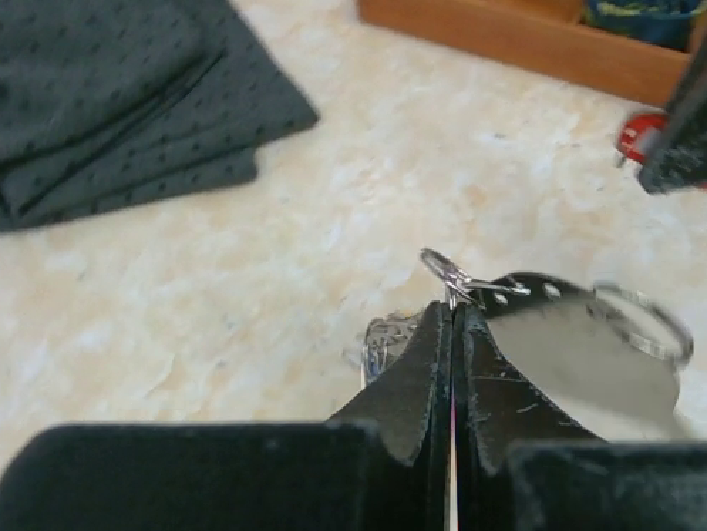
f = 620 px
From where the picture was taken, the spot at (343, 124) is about 447 millimeters away.
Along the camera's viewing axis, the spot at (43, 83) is 415 millimeters out.
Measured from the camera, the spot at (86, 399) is 362 millimeters away.
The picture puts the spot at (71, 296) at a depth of 396 millimeters.
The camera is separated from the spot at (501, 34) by 446 millimeters.
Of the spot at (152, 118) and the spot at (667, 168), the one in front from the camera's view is the spot at (667, 168).
